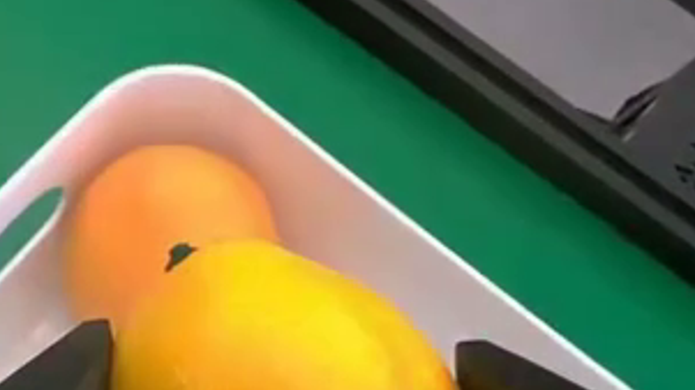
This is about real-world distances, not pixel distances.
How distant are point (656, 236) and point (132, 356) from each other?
224 mm

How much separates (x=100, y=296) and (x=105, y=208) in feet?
0.065

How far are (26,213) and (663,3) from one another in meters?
1.398

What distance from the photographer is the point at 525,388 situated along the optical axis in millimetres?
90

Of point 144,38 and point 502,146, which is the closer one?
point 144,38

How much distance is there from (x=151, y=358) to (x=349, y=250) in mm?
93

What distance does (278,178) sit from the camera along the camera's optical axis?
17.0cm

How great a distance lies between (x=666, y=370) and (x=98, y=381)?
0.750 feet

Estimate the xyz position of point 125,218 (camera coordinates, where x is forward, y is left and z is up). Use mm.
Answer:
(160, 49, -5)

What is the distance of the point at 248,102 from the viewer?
0.160 m

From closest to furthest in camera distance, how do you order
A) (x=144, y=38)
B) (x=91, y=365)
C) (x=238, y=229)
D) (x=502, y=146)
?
(x=91, y=365)
(x=238, y=229)
(x=144, y=38)
(x=502, y=146)

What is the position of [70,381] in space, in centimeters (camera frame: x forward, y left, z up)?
(7.9, 3.1, -2.1)

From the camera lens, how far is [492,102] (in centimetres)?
26.9

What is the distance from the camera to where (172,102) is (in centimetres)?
16.1

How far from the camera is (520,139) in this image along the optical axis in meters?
0.275

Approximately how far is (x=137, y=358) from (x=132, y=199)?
77 mm

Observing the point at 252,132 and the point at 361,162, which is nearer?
the point at 252,132

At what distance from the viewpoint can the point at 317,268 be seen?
3.93 inches

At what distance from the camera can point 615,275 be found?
10.74 inches

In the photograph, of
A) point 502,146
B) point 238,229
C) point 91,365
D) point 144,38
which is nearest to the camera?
point 91,365

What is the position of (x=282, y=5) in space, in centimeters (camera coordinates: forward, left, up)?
(27.7, 2.5, 6.9)

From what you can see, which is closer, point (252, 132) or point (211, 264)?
point (211, 264)

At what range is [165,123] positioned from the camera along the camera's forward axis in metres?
0.166
